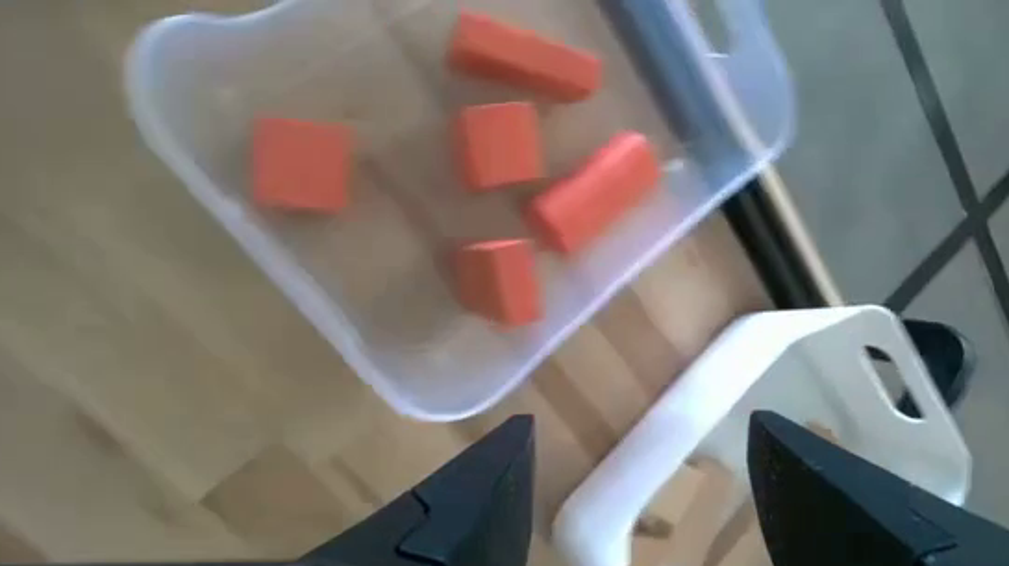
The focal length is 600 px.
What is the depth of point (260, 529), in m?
0.25
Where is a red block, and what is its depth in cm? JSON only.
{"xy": [302, 148], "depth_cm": 21.3}
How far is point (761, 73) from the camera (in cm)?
25.3
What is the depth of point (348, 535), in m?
0.06
